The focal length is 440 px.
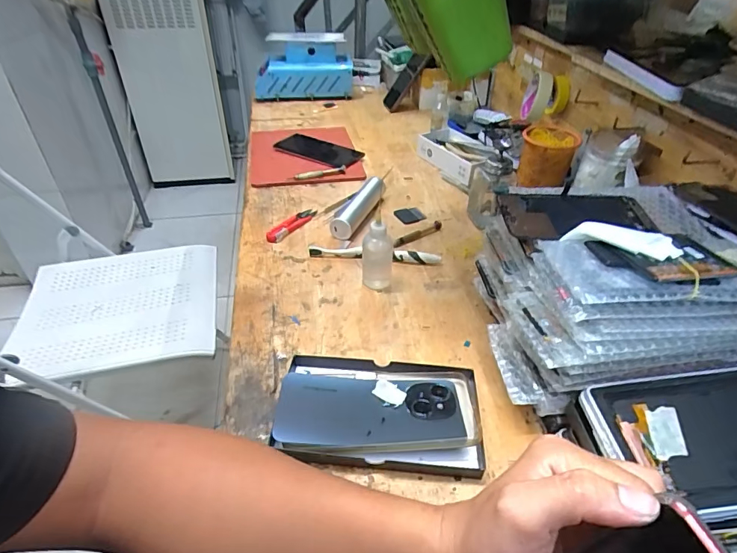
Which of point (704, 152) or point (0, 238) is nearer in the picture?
point (704, 152)

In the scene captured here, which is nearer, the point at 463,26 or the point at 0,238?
the point at 463,26

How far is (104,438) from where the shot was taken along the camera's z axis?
0.30 metres

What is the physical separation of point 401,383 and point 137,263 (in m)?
0.80

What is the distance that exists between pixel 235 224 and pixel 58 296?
3.063 feet

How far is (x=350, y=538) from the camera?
0.26m

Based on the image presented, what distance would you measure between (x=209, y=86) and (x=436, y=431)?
224.2cm

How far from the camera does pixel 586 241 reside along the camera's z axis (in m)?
0.37

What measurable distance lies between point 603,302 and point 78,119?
5.869ft

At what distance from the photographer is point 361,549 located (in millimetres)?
259

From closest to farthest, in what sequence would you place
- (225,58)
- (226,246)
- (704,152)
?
(704,152) < (226,246) < (225,58)

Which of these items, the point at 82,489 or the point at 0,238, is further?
the point at 0,238

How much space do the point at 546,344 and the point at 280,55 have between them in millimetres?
996

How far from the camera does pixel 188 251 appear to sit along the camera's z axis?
1013 mm

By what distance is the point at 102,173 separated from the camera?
167.6 cm

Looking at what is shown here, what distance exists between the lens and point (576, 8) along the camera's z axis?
2.056 ft

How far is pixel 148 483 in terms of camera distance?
0.940ft

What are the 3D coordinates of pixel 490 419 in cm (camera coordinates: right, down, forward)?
(11.2, 13.1, 40.1)

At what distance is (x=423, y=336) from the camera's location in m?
0.48

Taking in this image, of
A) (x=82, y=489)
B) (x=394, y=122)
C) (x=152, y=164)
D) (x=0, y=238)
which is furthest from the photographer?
(x=152, y=164)

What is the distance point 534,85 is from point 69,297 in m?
0.99

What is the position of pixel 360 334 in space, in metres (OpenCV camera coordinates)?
(-0.009, 0.063, 0.480)

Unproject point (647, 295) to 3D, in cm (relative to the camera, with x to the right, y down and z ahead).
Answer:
(20.7, 1.4, 32.5)
